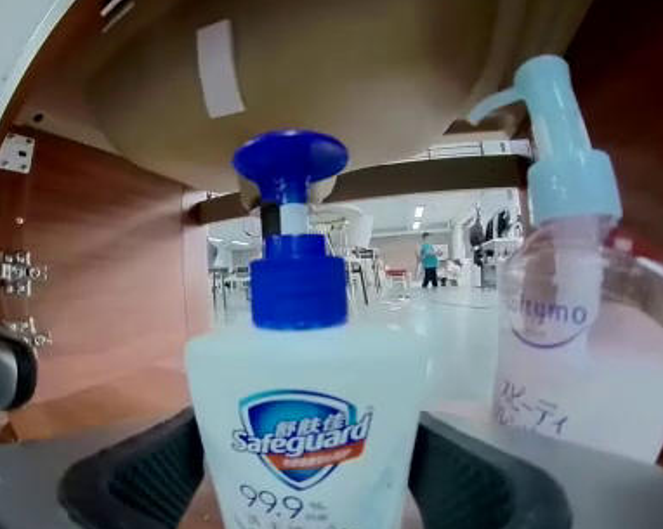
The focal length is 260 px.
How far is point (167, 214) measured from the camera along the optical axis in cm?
38.6

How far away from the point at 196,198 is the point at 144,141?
0.962 ft

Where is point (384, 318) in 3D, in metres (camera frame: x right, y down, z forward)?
(0.338, 0.338, 1.637)

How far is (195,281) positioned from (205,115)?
35.4cm

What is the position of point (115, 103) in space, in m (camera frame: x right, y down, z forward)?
(-0.166, -0.133, 0.152)

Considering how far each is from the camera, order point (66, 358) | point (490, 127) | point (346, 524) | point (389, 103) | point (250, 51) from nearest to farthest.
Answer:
point (346, 524), point (250, 51), point (389, 103), point (66, 358), point (490, 127)

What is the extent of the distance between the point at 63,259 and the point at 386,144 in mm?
367

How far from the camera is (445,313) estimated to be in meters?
1.76

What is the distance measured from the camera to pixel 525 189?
313mm

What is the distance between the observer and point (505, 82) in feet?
0.76

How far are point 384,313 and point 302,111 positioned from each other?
1.77 meters

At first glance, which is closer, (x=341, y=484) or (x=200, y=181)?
(x=341, y=484)

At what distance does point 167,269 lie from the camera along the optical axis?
14.97 inches

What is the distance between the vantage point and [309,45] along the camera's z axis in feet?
0.41

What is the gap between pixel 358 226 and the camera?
2041mm

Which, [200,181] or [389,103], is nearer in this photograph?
[389,103]

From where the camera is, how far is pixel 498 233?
435.1cm

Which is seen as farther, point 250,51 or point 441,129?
point 441,129

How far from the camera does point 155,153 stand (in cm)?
19.6

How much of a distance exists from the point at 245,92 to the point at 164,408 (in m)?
0.29

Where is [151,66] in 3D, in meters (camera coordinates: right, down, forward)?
(-0.117, -0.138, 0.132)

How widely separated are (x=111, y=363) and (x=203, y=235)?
0.28 metres

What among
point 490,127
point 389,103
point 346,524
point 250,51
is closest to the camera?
point 346,524
